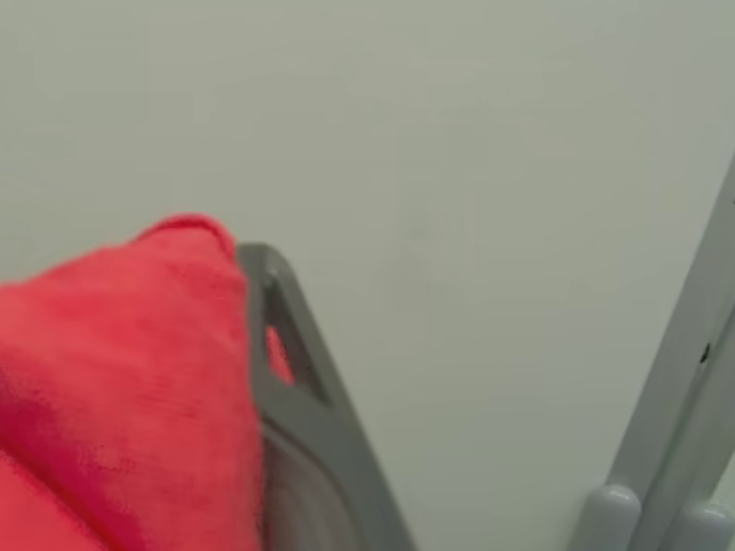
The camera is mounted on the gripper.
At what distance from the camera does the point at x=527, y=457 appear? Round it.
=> Roughly 28 in from the viewpoint.
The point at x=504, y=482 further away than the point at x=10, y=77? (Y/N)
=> Y.
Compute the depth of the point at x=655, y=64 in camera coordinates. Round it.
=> I'd estimate 25 in.
